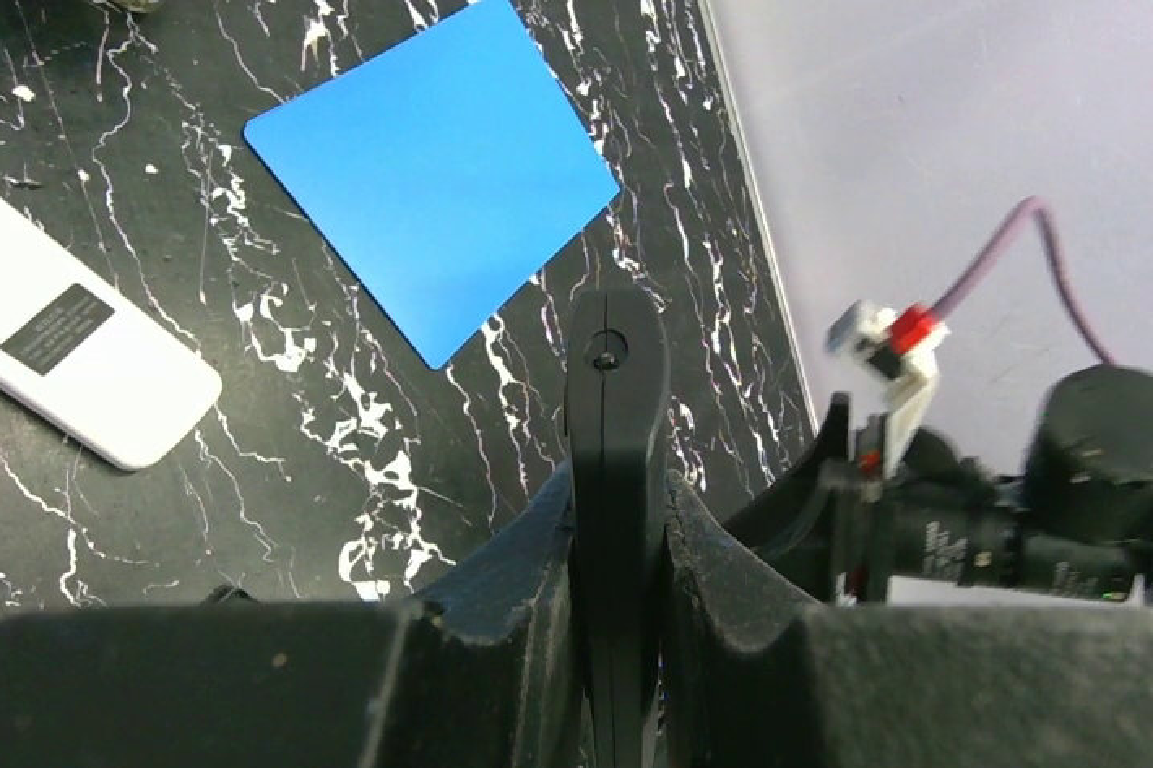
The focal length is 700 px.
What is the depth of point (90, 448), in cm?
27.7
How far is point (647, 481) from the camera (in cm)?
9.1
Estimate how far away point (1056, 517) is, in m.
0.301
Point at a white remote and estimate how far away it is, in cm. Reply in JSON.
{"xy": [60, 341], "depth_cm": 26.8}
